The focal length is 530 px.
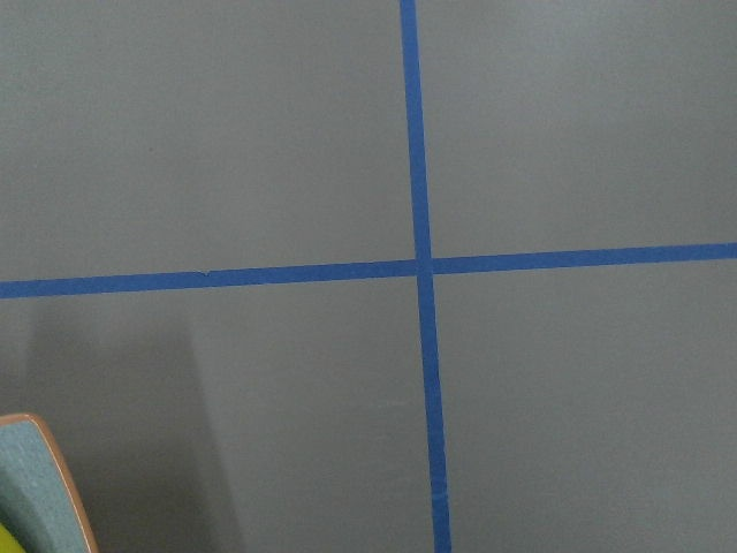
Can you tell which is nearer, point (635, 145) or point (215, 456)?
point (215, 456)

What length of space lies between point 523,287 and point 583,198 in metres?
0.069

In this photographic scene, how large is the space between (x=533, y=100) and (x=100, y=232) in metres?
0.282

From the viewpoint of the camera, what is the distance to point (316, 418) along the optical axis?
1.057 ft

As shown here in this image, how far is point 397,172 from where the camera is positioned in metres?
0.335

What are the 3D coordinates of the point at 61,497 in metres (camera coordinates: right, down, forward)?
(-0.148, 0.106, 0.257)

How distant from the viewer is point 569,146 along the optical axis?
0.339 metres

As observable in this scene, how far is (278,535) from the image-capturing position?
12.46 inches

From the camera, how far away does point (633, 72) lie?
13.56 inches

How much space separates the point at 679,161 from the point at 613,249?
7.3cm

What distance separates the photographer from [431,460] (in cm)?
32.3

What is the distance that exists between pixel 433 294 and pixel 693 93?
215 millimetres

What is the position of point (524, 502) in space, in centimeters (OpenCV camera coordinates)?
(9.4, 13.5, 32.3)

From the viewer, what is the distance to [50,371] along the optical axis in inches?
12.55

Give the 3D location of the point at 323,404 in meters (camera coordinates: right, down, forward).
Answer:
(-0.027, 0.076, 0.323)

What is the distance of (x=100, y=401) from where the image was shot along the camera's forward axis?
0.319 m

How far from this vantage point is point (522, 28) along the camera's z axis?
34.4cm

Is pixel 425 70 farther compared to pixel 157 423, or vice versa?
pixel 425 70

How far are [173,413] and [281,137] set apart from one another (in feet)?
0.591

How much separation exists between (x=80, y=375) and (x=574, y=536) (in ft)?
1.026
